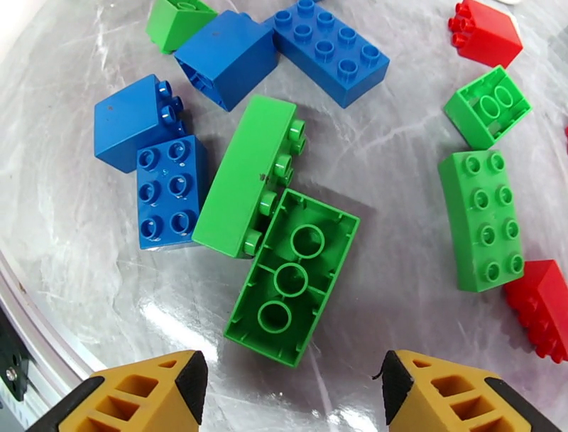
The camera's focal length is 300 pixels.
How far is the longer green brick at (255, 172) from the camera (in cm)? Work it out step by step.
Real size: about 6.3 cm
Opposite edges: (221, 252), (286, 101)
Size in pixels = sqrt((286 - 221)^2 + (252 - 101)^2) = 164 px
Distance from the camera = focal length * real size / size in pixels = 300 * 6.3 / 164 = 11.5 cm
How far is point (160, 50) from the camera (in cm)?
14.6
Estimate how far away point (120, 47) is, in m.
0.163
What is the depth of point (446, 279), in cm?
12.9
